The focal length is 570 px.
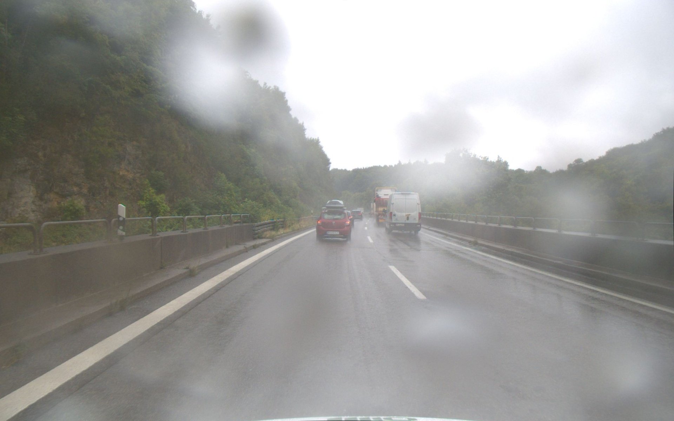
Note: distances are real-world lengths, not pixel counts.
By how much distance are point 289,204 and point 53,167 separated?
37927mm

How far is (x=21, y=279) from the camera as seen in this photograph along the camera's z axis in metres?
6.93

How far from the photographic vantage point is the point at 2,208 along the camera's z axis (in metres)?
22.5

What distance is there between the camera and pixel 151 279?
413 inches

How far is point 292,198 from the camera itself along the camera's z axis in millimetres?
63112

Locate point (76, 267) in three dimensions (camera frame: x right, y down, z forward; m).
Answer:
(-3.95, 0.85, 8.41)

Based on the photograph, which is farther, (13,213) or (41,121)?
(41,121)

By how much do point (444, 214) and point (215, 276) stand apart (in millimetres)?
52513

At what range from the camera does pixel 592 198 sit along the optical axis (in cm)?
2577

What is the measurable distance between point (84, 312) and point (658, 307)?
28.6 ft

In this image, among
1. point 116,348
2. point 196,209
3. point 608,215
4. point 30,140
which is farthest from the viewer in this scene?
point 196,209

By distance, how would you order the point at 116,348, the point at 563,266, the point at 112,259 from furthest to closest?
the point at 563,266 > the point at 112,259 > the point at 116,348

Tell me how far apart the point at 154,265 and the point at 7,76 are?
1831cm

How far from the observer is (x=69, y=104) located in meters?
26.2

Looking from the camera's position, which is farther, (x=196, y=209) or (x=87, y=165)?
(x=196, y=209)

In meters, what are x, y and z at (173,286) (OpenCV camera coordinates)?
(-3.21, 1.44, 10.80)

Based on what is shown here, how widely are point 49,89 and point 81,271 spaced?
19.0 meters

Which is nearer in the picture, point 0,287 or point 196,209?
point 0,287

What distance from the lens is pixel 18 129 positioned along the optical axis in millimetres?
22972

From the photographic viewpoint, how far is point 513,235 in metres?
22.8

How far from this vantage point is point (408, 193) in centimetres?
3432

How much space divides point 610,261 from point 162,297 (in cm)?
1085

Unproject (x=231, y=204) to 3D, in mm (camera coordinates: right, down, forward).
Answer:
(-7217, -173, 36954)
